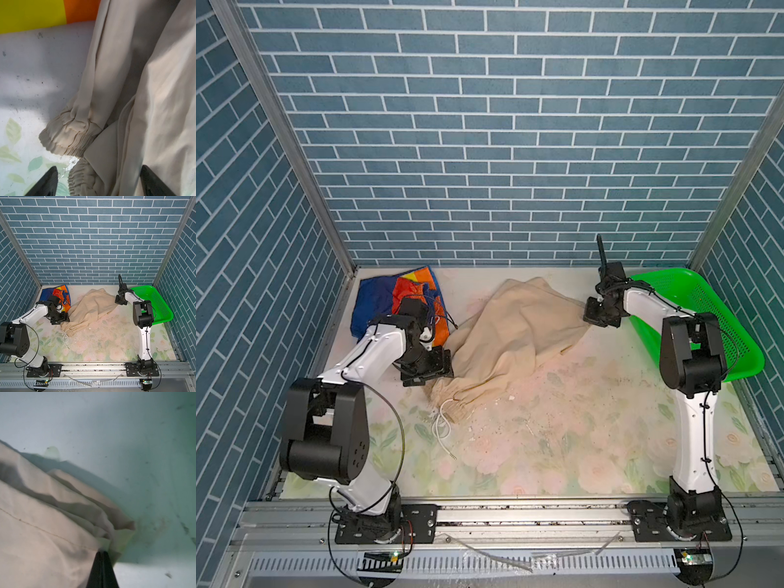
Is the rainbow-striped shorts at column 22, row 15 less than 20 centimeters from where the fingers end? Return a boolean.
True
